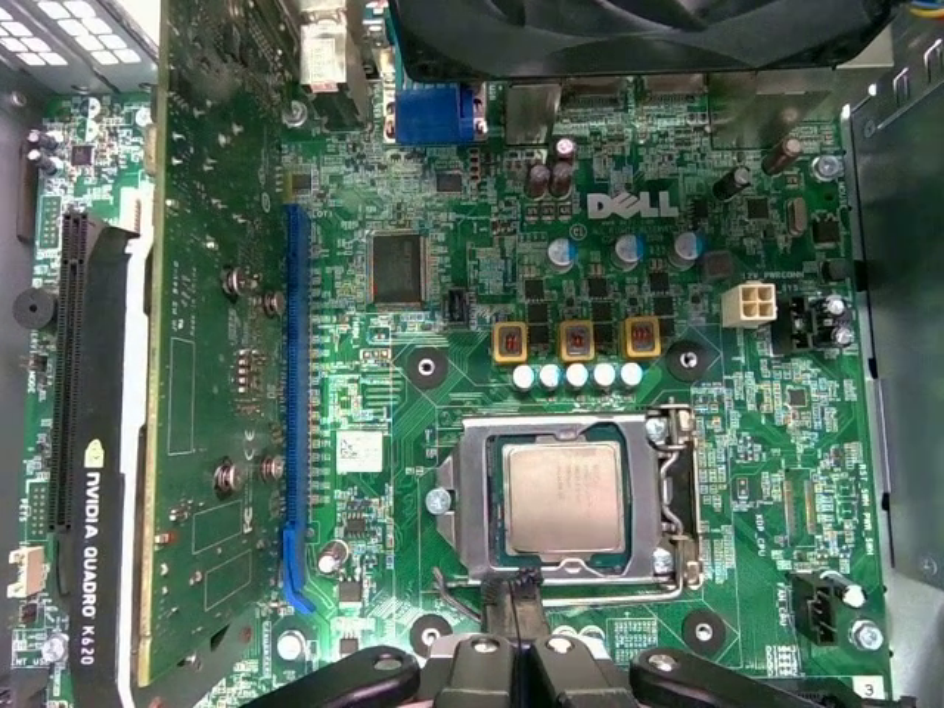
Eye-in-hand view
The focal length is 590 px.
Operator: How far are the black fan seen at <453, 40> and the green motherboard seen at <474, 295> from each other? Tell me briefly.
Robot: 2.9 in
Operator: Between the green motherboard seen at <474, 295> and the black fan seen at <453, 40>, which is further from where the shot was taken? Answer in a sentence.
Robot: That's the green motherboard.
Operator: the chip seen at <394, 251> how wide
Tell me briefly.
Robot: Approximately 0.6 in.
